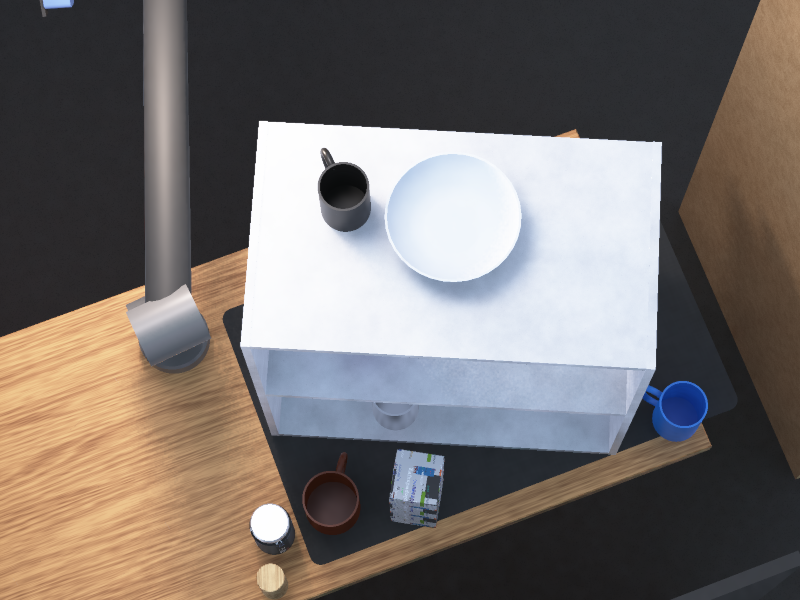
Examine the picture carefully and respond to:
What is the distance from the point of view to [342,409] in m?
3.106

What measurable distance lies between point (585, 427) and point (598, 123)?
3.625ft

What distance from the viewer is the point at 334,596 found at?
380.1 cm

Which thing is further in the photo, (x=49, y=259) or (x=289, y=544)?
(x=49, y=259)

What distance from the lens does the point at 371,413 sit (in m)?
3.104

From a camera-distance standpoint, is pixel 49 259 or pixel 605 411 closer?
pixel 605 411

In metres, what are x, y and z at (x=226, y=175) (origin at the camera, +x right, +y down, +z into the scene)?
(-0.344, -0.247, 4.027)

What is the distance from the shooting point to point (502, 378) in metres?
2.840

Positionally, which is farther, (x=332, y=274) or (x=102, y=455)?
(x=102, y=455)

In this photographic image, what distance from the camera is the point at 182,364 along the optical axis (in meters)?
3.105

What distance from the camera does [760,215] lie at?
343.7cm

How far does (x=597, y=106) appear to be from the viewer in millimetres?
4058

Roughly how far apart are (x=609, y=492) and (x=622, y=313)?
131.6 cm

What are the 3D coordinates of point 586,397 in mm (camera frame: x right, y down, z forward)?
(260, 136, 2831)

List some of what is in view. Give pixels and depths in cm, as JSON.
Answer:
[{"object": "mug", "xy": [343, 194], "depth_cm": 262.7}, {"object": "box", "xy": [416, 488], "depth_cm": 288.0}]

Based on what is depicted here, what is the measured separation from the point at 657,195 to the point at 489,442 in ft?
2.018

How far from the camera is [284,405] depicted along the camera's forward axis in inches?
122.39

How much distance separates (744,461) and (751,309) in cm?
32.4
